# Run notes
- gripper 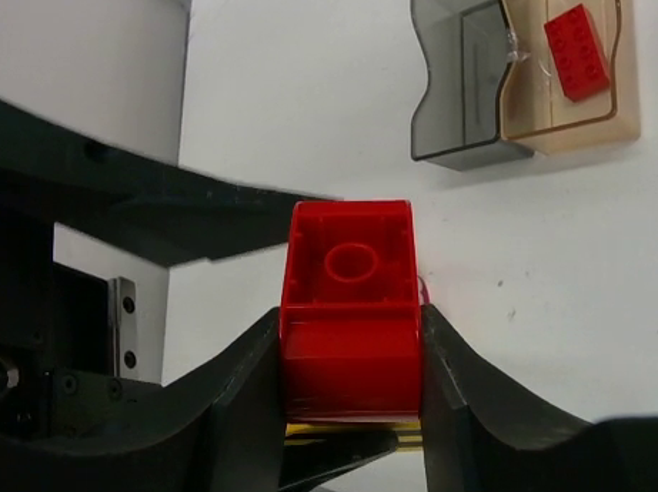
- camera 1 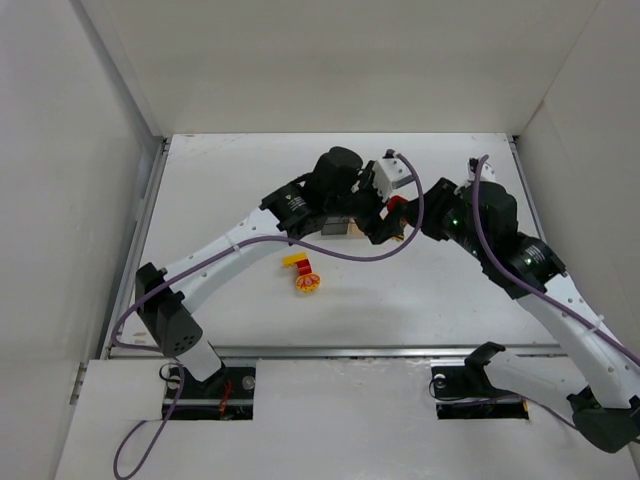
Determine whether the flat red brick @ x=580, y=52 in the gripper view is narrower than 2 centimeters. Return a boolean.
false

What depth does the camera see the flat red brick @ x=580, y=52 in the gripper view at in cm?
40.7 centimeters.

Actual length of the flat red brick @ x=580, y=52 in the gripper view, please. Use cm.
Around 6.6 centimeters, longest side.

